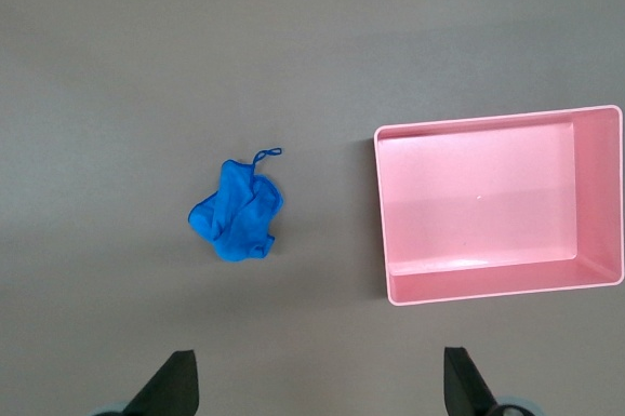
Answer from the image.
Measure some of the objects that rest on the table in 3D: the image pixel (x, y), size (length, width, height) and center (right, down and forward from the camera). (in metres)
- blue cloth: [235, 219]; [0.173, 0.129, 0.034]; [-0.093, -0.006, 0.642] m
- pink plastic bin: [521, 202]; [0.319, 0.248, 0.081]; [0.260, -0.005, 0.584] m

